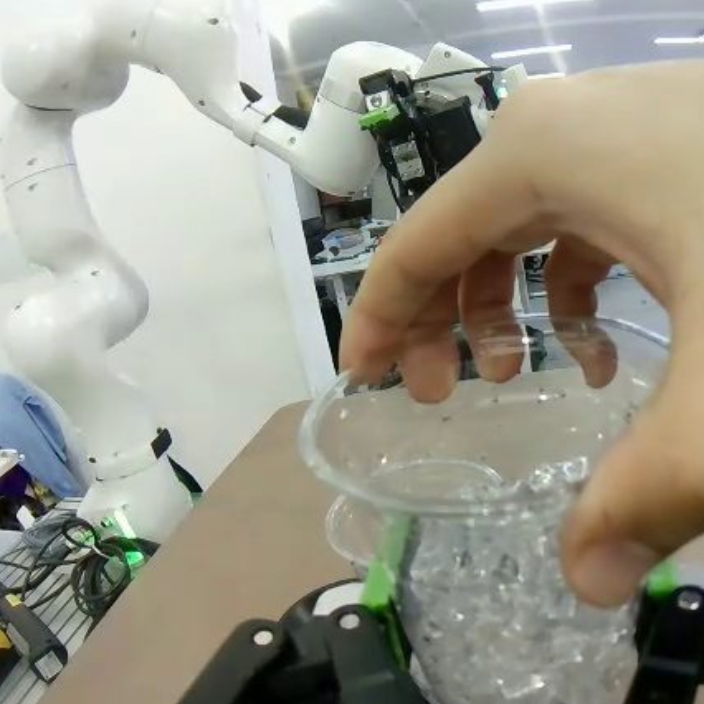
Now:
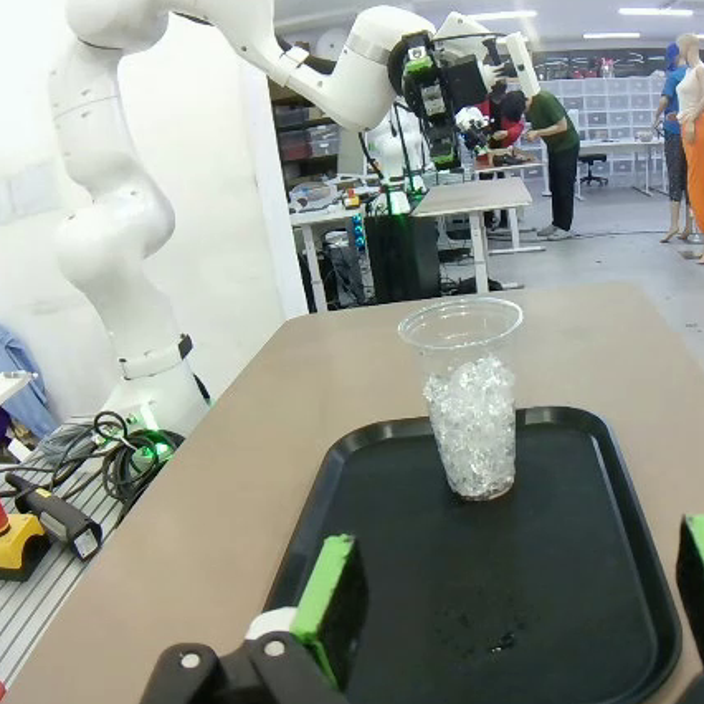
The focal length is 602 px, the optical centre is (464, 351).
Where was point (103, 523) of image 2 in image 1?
[71, 639]
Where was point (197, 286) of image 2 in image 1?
[213, 347]
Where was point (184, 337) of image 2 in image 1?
[160, 433]
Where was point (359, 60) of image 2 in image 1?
[334, 110]
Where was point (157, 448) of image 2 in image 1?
[129, 558]
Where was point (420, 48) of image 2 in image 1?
[381, 94]
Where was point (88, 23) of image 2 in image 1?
[22, 84]
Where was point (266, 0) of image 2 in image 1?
[225, 44]
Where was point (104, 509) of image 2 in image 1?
[74, 624]
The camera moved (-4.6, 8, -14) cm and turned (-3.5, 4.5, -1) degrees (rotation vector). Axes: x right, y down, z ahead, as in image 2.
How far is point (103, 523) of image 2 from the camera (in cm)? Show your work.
Same point in image 1: (71, 639)
Lens distortion: too large to triangulate
Estimated depth: about 68.1 cm
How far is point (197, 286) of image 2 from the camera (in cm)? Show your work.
Same point in image 1: (213, 347)
Lens distortion: too large to triangulate
Estimated depth: about 189.5 cm
